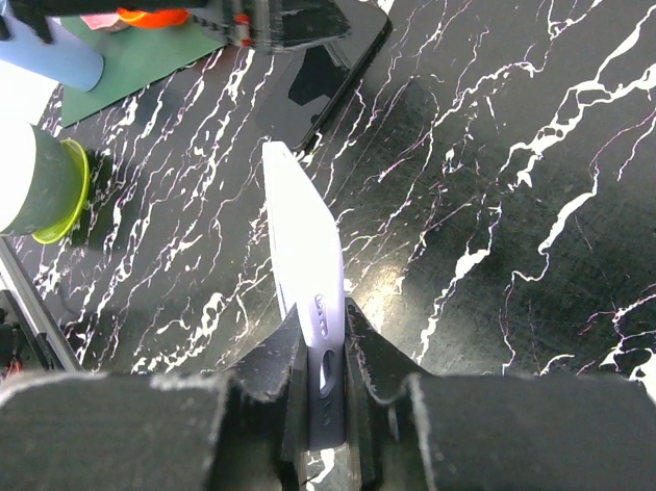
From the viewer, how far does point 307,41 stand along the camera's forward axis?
29.4 cm

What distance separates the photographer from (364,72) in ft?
1.199

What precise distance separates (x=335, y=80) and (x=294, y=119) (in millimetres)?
53

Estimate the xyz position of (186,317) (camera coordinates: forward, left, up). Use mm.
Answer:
(422, 146, -75)

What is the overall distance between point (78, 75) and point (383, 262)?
0.535m

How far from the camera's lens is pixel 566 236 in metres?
0.261

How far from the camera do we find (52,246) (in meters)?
0.587

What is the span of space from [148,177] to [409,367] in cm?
48.9

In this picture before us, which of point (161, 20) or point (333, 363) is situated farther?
point (161, 20)

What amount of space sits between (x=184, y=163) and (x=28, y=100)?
434 mm

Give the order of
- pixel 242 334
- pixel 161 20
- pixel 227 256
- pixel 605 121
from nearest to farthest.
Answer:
pixel 605 121 < pixel 242 334 < pixel 227 256 < pixel 161 20

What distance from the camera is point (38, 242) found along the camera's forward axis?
61.0cm

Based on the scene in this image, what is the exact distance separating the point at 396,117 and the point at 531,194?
4.99 inches

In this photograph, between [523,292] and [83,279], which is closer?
[523,292]

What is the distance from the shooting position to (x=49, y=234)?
55.8 centimetres

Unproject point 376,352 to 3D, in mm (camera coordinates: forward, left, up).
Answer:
(92, -11, -24)

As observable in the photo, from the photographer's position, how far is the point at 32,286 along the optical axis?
59.6 centimetres

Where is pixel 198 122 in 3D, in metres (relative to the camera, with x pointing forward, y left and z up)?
(0.470, 0.149, 0.142)

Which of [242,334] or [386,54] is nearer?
[386,54]

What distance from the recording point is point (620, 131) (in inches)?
10.10

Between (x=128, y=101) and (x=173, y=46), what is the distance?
100 mm

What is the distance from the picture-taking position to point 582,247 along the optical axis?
0.838 feet

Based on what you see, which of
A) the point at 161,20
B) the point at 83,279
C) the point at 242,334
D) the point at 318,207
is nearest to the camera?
the point at 318,207
